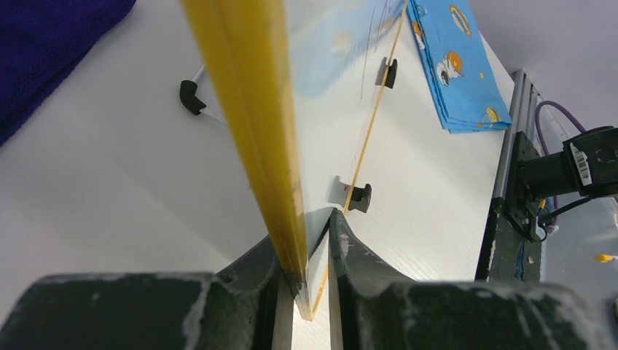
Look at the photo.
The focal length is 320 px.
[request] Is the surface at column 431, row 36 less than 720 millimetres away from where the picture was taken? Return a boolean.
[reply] true
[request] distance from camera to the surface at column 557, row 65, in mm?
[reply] 641 millimetres
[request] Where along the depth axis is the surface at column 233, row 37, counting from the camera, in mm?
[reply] 46 millimetres
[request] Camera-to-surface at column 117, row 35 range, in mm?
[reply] 209 millimetres
